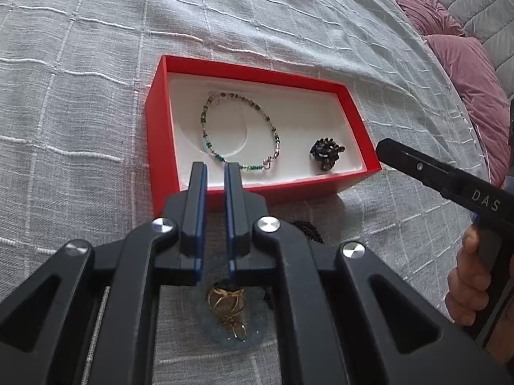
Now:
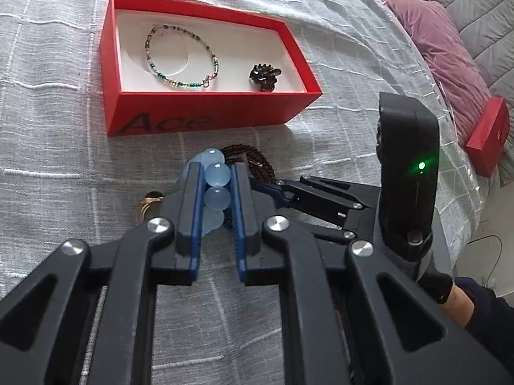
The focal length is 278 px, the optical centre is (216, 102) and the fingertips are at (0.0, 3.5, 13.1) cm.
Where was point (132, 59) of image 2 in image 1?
[186, 136]
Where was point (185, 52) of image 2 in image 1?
[244, 126]
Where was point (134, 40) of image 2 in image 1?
[188, 111]
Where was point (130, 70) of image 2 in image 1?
[184, 147]
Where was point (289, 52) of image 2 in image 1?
[348, 119]
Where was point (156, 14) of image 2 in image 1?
[213, 79]
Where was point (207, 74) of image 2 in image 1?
[268, 155]
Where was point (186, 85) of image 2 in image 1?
[246, 168]
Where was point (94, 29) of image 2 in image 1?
[138, 85]
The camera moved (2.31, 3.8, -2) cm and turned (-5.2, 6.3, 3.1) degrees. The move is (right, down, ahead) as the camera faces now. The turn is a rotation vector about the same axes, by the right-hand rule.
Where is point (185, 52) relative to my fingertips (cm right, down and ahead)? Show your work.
Match in image 1: (244, 126)
Lens distortion: small
Without the rotation = (244, 126) rotated by (5.2, -6.3, -3.1) degrees = (214, 100)
Disparity in y = 100 - 52 = 48 px
Pixels from centre = 100 - 102 = -2 px
Depth = (focal length · move down - pixels from centre · move ahead) / disparity = (278 · 3.8 - (-2) · (-2)) / 48 = (1056.4 - 4) / 48 = 1052.4 / 48 = 21.9 cm
Right of the camera = (x - centre x) · depth / focal length = (185 - 216) · 21.9 / 278 = -2.4 cm
Down from the camera = (y - centre y) · depth / focal length = (52 - 102) · 21.9 / 278 = -3.9 cm
From the fingertips = (right, down, depth) - fingertips = (-2.4, -3.9, 21.9) - (0.0, 3.5, 13.1) = (-2.4, -7.4, 8.8) cm
Between the fingers? no
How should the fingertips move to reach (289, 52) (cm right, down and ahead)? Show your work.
Match in image 1: (348, 119)
Lens distortion: too large to triangulate
Depth by eye ≈ 27.1 cm
Right of the camera ≈ 7.4 cm
Down from the camera ≈ -5.0 cm
From the fingertips = (right, down, depth) - fingertips = (7.4, -5.0, 27.1) - (0.0, 3.5, 13.1) = (7.4, -8.5, 14.0) cm
Between the fingers? no
